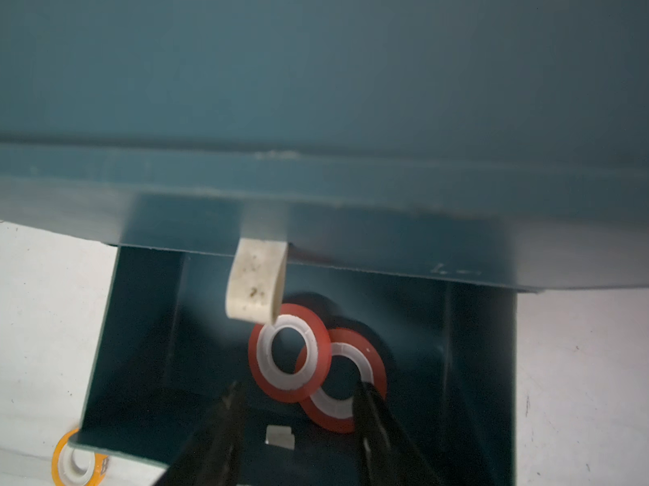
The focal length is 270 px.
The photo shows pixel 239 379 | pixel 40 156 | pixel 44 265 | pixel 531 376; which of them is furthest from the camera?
pixel 44 265

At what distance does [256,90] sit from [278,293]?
4.7 centimetres

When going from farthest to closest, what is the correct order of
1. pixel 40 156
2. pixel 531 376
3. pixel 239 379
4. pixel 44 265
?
pixel 44 265 → pixel 531 376 → pixel 239 379 → pixel 40 156

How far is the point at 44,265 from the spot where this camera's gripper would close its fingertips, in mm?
352

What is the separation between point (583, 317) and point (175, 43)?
0.32m

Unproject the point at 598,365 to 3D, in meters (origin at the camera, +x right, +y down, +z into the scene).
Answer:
(0.215, 0.091, 0.235)

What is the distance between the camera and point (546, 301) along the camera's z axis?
0.25 meters

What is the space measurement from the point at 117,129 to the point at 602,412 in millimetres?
339

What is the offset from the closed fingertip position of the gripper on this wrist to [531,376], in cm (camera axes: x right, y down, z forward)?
(17.4, 5.0, 14.1)

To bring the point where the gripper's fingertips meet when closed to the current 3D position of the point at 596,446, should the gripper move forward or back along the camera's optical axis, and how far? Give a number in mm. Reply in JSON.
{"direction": "forward", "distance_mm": 130}

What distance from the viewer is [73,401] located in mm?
246

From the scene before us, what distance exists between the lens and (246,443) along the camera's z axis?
6.33 inches

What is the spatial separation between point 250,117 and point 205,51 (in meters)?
0.01

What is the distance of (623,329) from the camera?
0.785ft

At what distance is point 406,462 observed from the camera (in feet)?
0.21

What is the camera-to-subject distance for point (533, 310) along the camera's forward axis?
24.5 cm

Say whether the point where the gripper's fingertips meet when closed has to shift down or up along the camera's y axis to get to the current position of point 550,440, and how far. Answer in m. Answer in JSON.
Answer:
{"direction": "down", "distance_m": 0.092}

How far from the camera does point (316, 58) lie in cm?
4.1

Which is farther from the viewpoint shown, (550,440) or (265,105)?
(550,440)

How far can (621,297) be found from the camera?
0.24 metres

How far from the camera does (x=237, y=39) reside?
4.1 cm

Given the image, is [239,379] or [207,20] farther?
[239,379]

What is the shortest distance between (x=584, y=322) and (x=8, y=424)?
54.0 cm

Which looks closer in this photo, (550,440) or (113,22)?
(113,22)

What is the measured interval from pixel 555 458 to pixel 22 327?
0.51 meters

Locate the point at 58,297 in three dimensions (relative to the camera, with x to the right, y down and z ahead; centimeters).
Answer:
(-28.6, 5.5, 26.7)

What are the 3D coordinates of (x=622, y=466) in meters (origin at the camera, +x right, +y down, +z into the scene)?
(0.219, 0.155, 0.222)
